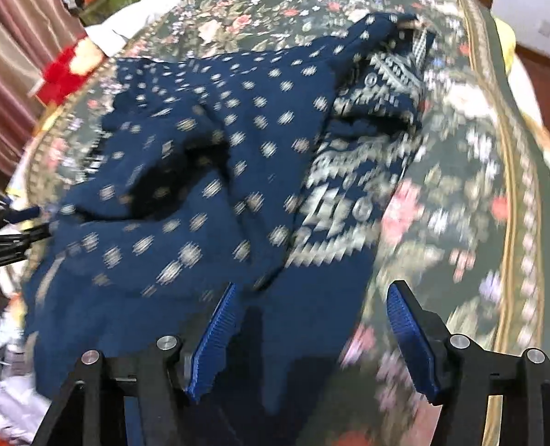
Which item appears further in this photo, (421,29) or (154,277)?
(421,29)

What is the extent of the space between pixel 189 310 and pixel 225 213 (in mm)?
63

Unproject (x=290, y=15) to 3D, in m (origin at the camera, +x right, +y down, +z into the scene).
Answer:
(0.013, -0.305, 0.334)

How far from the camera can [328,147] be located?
0.708 feet

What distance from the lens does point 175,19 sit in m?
0.509

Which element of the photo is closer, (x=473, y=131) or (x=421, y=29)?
(x=473, y=131)

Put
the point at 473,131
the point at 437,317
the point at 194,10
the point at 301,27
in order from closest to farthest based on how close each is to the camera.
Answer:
the point at 437,317, the point at 473,131, the point at 301,27, the point at 194,10

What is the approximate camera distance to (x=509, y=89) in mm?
247

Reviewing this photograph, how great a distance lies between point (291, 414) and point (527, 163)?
10.50 inches

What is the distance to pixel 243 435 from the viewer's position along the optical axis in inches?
4.42

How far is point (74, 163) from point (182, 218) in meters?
0.342

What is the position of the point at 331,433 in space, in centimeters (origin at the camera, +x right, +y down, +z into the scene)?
(2.4, 10.7, 11.2)

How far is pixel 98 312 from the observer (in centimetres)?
14.9

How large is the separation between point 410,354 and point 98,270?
0.175m

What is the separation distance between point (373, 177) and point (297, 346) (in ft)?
0.409

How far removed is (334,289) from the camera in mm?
154

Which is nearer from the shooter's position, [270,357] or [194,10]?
[270,357]

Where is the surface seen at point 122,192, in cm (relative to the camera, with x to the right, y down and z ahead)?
(-10.2, -1.9, 16.8)

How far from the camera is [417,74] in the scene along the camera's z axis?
0.691 ft

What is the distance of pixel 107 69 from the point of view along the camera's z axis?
0.446 m

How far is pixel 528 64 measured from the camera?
35.33 inches

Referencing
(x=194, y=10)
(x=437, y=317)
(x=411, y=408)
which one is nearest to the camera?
(x=437, y=317)

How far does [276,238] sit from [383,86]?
0.576 feet
